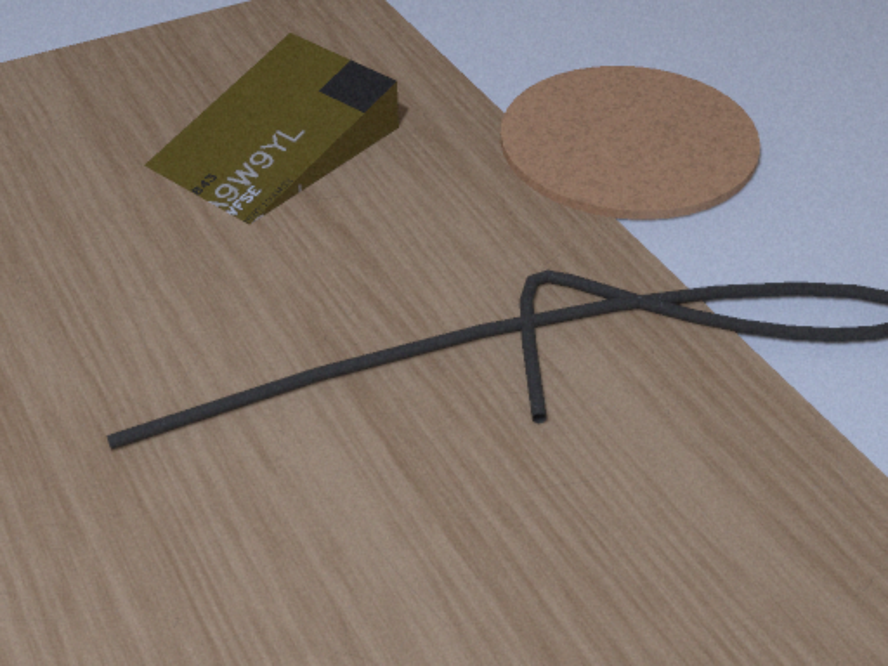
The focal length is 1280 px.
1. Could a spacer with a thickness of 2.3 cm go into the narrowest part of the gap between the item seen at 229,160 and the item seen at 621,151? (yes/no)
Yes
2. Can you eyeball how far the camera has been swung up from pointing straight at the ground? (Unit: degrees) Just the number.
47
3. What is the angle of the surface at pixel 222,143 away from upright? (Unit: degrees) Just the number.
75
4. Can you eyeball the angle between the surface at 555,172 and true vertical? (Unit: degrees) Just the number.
90
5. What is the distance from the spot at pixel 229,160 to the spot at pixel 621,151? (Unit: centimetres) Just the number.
14.9
